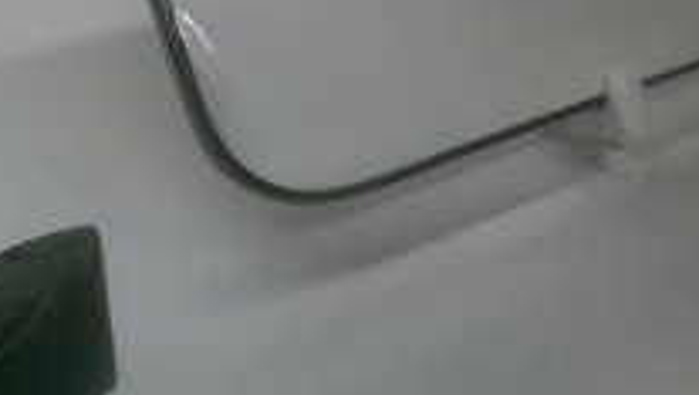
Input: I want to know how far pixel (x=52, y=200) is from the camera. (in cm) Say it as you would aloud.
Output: Twenty-three centimetres
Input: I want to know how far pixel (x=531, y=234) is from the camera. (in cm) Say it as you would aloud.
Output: Twenty-three centimetres
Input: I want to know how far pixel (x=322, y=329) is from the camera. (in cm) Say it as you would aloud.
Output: Twenty centimetres
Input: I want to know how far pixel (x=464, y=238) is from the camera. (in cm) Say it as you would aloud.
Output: Twenty-two centimetres
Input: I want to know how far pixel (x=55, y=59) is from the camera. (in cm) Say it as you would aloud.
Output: Twenty-nine centimetres
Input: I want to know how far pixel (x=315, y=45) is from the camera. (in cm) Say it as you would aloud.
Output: Twenty centimetres
